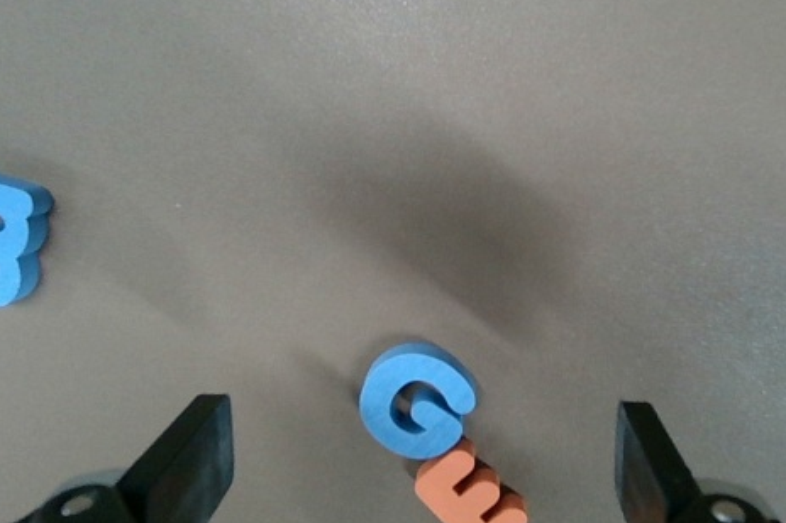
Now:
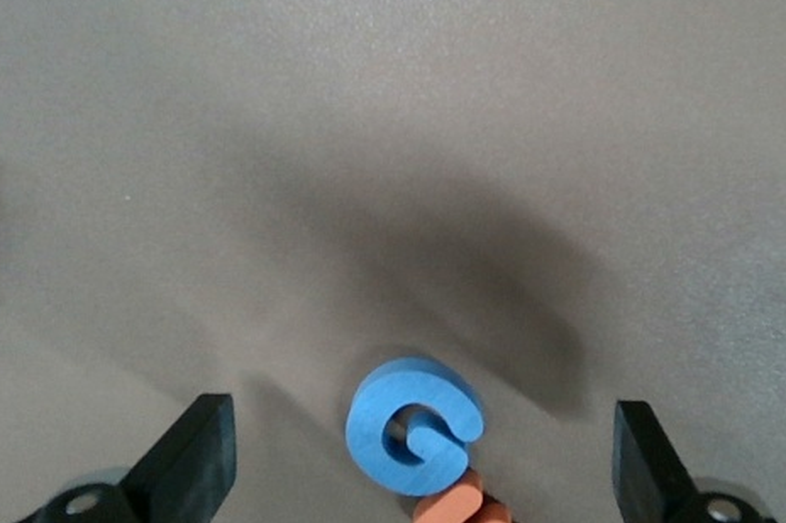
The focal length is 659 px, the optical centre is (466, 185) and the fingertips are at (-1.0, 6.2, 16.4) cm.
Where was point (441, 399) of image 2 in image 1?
[440, 378]
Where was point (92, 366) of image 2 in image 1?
[147, 346]
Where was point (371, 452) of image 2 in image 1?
[381, 422]
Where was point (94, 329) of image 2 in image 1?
[149, 315]
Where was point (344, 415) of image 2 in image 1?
[358, 390]
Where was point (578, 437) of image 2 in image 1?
[558, 411]
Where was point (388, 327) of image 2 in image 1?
[396, 316]
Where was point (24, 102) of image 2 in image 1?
[94, 122]
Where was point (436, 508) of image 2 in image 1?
[435, 470]
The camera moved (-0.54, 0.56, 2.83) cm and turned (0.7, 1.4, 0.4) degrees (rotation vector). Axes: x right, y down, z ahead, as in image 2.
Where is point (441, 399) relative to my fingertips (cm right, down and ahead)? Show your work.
In image 1: (440, 378)
Lens distortion: small
Without the rotation = (440, 378) rotated by (-0.7, -1.4, -0.4) degrees = (425, 387)
Shift in x = 425 - 441 = -16 px
Pixels from centre = 425 - 466 = -41 px
Depth = (focal length * move right - pixels from centre * move ahead) / shift = (659 * (-0.54) - (-41) * 2.83) / (-16) = (-355.86 - (-116.03)) / (-16) = -239.83 / (-16) = 15.0 cm
Right of the camera = (x - centre x) * depth / focal length = (441 - 466) * 15.0 / 659 = -0.6 cm
Down from the camera = (y - centre y) * depth / focal length = (399 - 185) * 15.0 / 659 = 4.9 cm
Offset = (right, down, depth) - fingertips = (-0.6, 4.9, 15.0) - (-1.0, 6.2, 16.4) = (0.4, -1.3, -1.4) cm
Would closing now pinch that exact spot? maybe
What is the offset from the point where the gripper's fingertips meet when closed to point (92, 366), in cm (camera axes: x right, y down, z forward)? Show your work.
In image 1: (147, 346)
Lens distortion: small
Without the rotation = (147, 346) rotated by (-0.7, -1.4, -0.4) degrees = (127, 359)
Shift in x = 127 - 92 = 35 px
Pixels from centre = 127 - 466 = -339 px
Depth = (focal length * move right - pixels from centre * move ahead) / shift = (659 * (-0.54) - (-339) * 2.83) / 35 = (-355.86 - (-959.37)) / 35 = 603.51 / 35 = 17.2 cm
Right of the camera: about -9.9 cm
Down from the camera: about 4.8 cm
Offset = (right, down, depth) - fingertips = (-9.9, 4.8, 17.2) - (-1.0, 6.2, 16.4) = (-8.9, -1.4, 0.8) cm
Would closing now pinch that exact spot? no
